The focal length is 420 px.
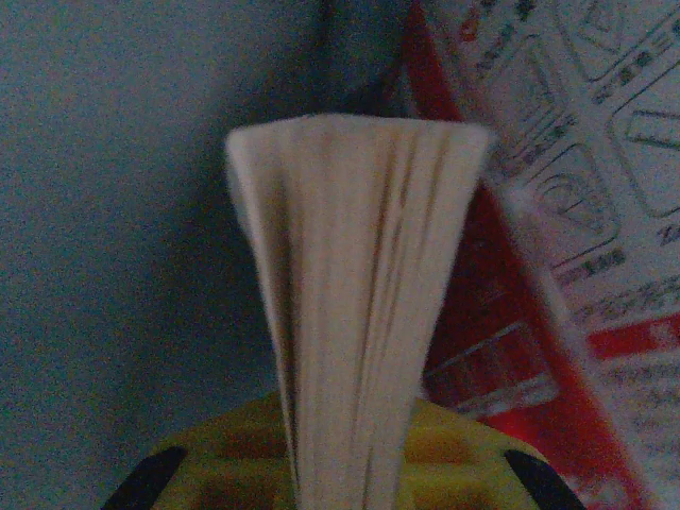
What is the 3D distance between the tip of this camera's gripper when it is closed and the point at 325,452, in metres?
0.040

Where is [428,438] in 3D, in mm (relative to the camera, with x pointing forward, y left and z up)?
(71, -16, -31)

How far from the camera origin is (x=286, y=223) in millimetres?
56

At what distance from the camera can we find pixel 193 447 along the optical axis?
0.210ft

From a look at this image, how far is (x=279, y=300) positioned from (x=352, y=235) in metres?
0.013

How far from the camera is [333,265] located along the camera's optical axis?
55 mm

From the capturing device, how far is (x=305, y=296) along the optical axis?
0.056 meters

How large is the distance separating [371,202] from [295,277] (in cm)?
1.4

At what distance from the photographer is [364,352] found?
0.056 meters

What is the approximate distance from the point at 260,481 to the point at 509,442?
3.9cm

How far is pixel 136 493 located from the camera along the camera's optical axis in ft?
0.175

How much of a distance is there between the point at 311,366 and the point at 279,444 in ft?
0.082

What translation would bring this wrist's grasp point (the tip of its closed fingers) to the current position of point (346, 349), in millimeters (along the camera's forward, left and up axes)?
(-38, 0, 21)

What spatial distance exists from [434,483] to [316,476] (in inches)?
0.67

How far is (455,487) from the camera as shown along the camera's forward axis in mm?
58

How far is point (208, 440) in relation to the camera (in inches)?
2.61

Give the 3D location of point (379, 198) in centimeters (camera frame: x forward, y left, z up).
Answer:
(5.5, -0.5, 0.7)

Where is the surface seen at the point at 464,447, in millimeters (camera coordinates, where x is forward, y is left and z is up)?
(67, -20, -31)

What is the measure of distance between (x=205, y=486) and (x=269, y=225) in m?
0.037

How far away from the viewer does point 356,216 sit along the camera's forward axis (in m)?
0.055
